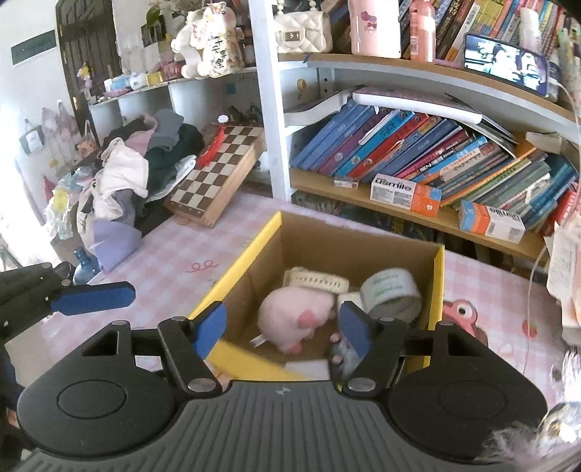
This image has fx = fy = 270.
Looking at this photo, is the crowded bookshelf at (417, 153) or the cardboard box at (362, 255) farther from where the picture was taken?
the crowded bookshelf
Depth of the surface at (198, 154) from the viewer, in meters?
around 0.650m
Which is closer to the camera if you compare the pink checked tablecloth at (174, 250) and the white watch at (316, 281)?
the white watch
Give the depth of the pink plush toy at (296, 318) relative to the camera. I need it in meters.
around 0.300m
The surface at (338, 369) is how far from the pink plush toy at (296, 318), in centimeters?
around 7.8cm
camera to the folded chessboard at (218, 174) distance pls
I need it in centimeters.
around 58.0cm
